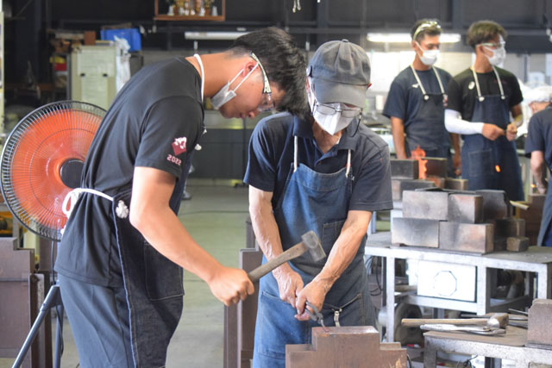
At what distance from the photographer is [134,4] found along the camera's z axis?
37.4ft

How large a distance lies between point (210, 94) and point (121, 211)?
34 cm

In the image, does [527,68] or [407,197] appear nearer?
[407,197]

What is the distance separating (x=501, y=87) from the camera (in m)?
4.37

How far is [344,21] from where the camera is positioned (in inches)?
445

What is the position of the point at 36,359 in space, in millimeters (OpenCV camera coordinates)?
(-1000, 735, 3037)

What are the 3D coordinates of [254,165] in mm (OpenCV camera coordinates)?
(-61, -53, 2113)

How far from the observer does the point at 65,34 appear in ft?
31.8

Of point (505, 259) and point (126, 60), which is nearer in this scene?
point (505, 259)

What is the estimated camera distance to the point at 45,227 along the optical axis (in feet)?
7.77

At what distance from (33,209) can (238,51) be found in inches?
41.0

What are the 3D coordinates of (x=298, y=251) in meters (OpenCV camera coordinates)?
(0.05, 0.16, 1.72)

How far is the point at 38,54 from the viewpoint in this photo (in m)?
10.8

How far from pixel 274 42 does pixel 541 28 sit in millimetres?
10163

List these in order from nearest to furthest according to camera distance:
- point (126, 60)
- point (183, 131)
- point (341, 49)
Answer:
point (183, 131) < point (341, 49) < point (126, 60)

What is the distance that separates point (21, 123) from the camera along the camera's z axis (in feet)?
7.66

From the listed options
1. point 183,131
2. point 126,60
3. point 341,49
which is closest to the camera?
point 183,131

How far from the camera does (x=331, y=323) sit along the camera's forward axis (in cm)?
213

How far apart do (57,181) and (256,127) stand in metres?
0.71

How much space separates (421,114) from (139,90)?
10.6 ft

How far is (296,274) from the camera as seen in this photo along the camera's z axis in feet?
6.84

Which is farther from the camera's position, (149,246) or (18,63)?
(18,63)

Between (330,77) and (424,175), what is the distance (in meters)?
2.25
